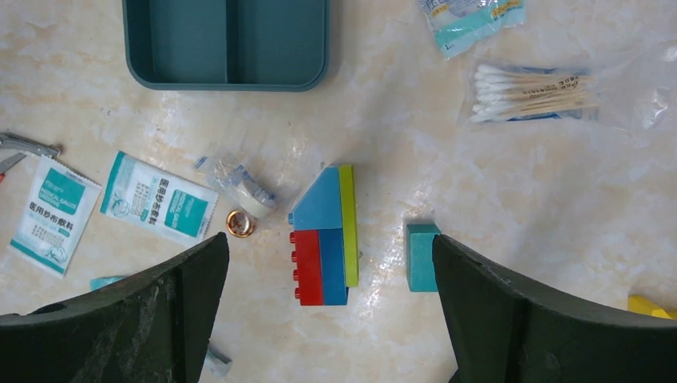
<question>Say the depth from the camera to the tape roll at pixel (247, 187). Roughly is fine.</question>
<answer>11 inches</answer>
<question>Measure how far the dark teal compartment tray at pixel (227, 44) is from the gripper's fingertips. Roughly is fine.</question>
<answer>8 inches</answer>
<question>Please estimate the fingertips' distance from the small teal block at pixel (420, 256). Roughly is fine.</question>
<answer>6 inches</answer>
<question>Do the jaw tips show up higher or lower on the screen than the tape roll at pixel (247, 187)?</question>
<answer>lower</answer>
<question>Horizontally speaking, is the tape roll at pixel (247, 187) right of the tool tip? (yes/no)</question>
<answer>no</answer>
